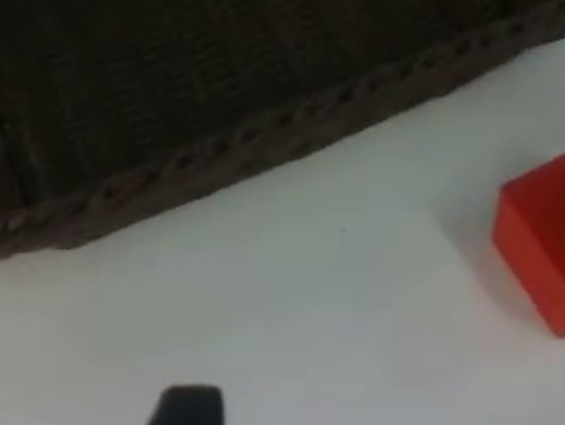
depth to point (390, 47):
48.2 cm
point (170, 113) distance from point (150, 335):
9.4 cm
point (274, 6) distance from point (480, 387):
18.6 cm
range to point (119, 182):
40.0 cm
Distance (point (305, 113), point (119, 182)):
7.2 cm
estimated depth of point (150, 335):
45.1 cm
point (170, 113) vs point (305, 113) depth delta:
6.5 cm
lens-to-point (274, 6) distance:
49.6 cm
